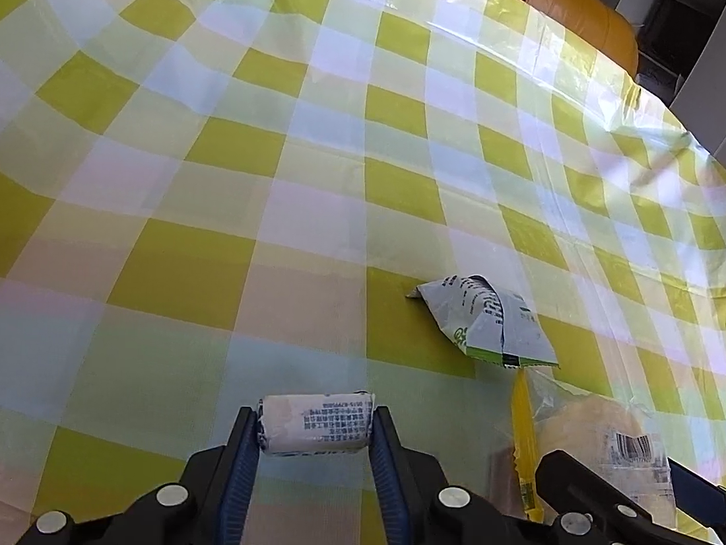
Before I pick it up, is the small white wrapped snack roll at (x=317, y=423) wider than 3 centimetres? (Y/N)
N

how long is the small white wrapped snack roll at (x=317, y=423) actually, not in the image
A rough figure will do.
~3 centimetres

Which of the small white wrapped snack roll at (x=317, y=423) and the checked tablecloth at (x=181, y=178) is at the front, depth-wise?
the small white wrapped snack roll

